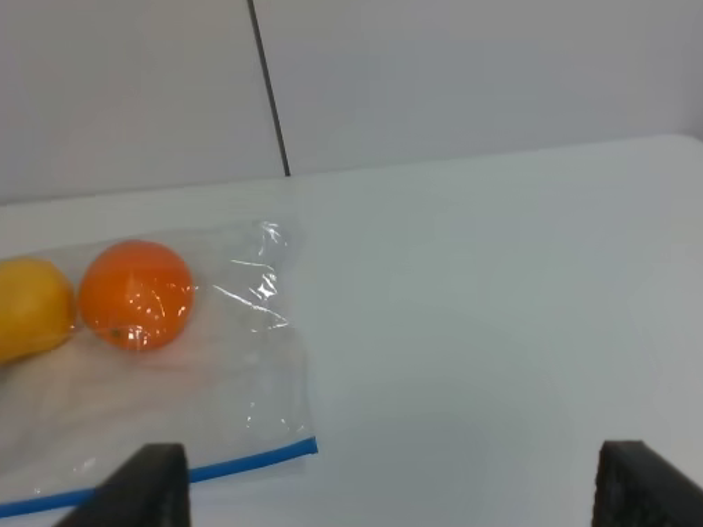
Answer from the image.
Is point (634, 112) at a shallower depth than the bag at (112, 368)? Yes or no?
No.
Report the depth value at point (366, 224). (in centimetres) Tell me briefly.
About 67.2 cm from the camera.
Find the distance between point (181, 13) and the camera. (in centimetres) Answer in a sentence.
It's 64.0 cm away.
Any idea how far the bag at (112, 368) is from point (634, 112) in centimetres? Tell me briefly.
About 45.9 cm apart.
From where this photo was taken, how far away is point (79, 309) in centimetres? Tell me briefly.
58.6 cm.
Order point (562, 498) and point (294, 166) by distance to the camera: which is closest? Answer in a sentence.
Point (562, 498) sits closer.
